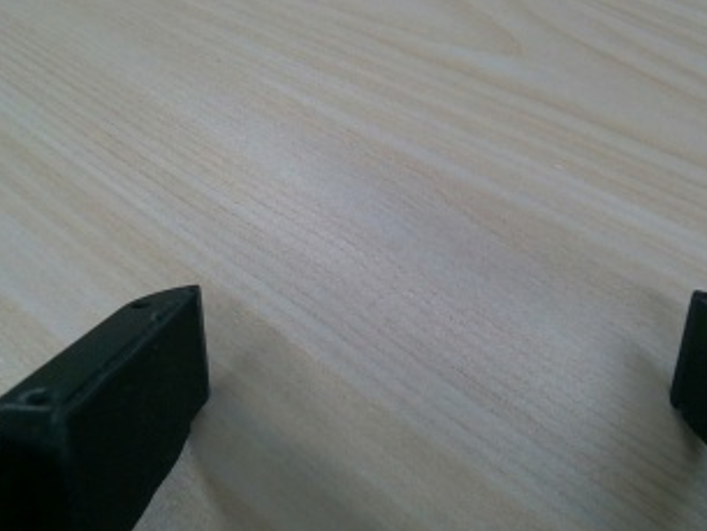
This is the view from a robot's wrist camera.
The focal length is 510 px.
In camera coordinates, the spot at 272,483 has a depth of 9.4 centimetres.
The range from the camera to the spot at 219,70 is 14.5 centimetres.
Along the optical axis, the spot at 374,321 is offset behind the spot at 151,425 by 4.0 centimetres.
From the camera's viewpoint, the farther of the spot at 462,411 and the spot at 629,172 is the spot at 629,172.
